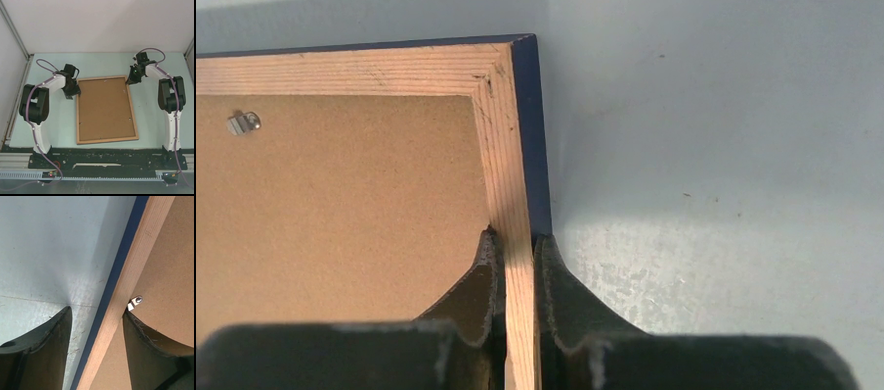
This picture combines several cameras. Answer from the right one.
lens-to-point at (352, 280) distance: 20.7 centimetres
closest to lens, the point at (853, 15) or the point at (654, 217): the point at (853, 15)
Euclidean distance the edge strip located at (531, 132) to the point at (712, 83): 5.1 centimetres
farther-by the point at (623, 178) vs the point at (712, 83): 2.2 centimetres
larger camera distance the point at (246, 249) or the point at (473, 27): the point at (246, 249)
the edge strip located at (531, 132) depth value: 12.6 centimetres
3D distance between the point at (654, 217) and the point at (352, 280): 15.2 centimetres
